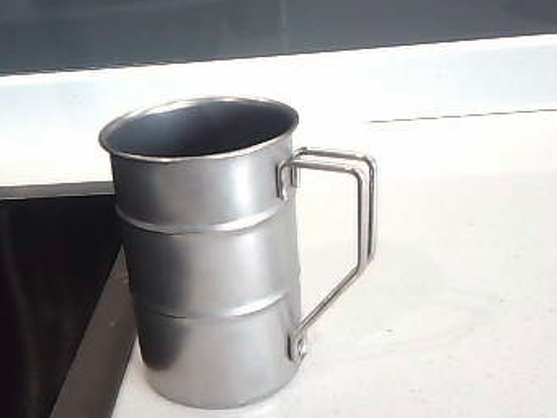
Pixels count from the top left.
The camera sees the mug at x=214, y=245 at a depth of 25.8 cm.
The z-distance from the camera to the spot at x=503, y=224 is 43.0 cm.
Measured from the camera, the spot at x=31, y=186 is 51.1 cm away.
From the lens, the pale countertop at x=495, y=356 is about 31.7 cm away.
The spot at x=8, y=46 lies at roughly 60.0 cm from the camera.
